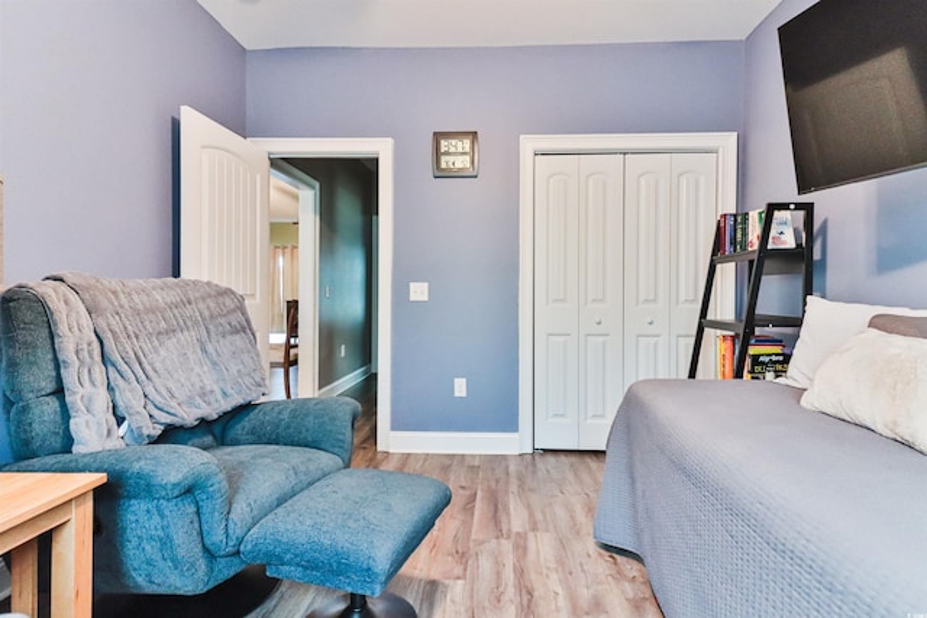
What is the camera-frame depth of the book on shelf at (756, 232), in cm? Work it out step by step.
Edge pixels: (755, 209), (755, 249)
Real span across the view ≈ 19.0 cm
Span in the image = 249 - 209 = 40 px
Focal length ≈ 530 px
Distance from the camera = focal length · real span / span in the image = 530 · 19.0 / 40 = 251.8 cm
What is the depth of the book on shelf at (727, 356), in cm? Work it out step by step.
Edge pixels: (726, 334), (726, 379)
Real span across the view ≈ 22.7 cm
Span in the image = 379 - 334 = 45 px
Distance from the camera = focal length · real span / span in the image = 530 · 22.7 / 45 = 267.4 cm
